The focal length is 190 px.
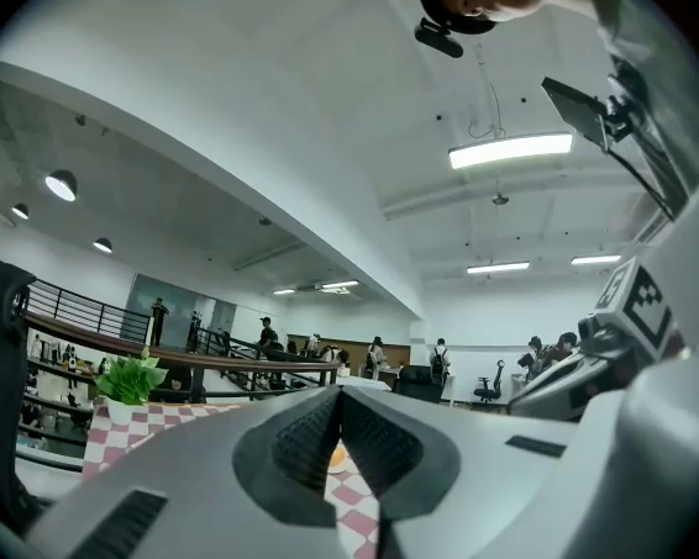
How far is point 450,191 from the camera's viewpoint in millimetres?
2530

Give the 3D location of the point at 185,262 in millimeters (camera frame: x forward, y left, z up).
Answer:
(4021, 4423, 549)

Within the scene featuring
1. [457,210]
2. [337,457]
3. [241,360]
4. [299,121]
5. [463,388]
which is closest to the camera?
[337,457]

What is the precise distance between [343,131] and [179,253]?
195.57 inches

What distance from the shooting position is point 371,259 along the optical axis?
2607 mm

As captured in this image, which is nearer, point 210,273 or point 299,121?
point 299,121

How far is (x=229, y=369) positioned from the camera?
95.2 centimetres

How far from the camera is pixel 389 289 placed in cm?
304.6

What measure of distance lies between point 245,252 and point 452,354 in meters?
6.028

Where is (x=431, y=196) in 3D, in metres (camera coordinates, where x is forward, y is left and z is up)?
(2.686, -1.276, 1.291)

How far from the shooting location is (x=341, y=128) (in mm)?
2012

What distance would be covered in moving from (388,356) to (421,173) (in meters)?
4.517

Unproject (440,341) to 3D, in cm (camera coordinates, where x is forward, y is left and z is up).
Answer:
(425.8, -227.3, -150.4)

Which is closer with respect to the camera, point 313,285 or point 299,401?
point 299,401

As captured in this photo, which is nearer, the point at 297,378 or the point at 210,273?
the point at 297,378

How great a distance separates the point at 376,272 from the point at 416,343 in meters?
3.035

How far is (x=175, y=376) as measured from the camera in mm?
2591

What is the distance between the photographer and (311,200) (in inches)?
67.75

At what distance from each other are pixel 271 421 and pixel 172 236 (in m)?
6.059

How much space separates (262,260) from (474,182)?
4860 mm

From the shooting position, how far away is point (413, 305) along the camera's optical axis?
409.5cm

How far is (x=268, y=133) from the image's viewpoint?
1.332 metres

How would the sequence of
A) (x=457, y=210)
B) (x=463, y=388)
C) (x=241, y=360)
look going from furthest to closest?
(x=463, y=388) → (x=457, y=210) → (x=241, y=360)
